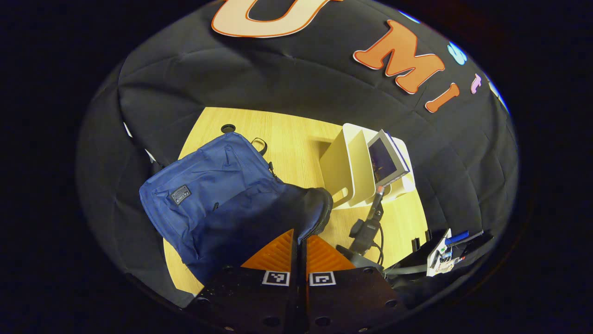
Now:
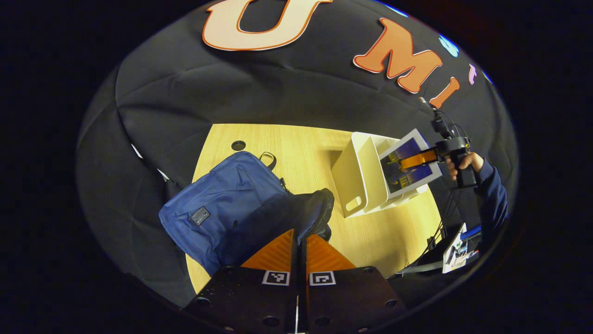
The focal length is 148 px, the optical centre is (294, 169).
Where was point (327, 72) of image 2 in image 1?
[326, 64]
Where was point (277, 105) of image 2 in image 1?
[271, 92]
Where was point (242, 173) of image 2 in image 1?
[230, 154]
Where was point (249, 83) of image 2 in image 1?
[247, 68]
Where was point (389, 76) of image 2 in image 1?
[387, 74]
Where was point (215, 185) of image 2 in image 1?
[200, 164]
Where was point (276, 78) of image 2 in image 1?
[275, 65]
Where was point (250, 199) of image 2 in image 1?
[235, 181]
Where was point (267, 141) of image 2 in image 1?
[257, 127]
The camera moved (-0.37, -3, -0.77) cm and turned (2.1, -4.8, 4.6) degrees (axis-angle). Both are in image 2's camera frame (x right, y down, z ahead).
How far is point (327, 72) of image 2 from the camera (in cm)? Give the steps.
In image 1: (326, 64)
Lens distortion: too large to triangulate
Estimated depth ≈ 37.2 cm
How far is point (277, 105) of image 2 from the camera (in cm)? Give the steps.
In image 1: (271, 92)
Lens distortion: too large to triangulate
Estimated depth ≈ 51.8 cm
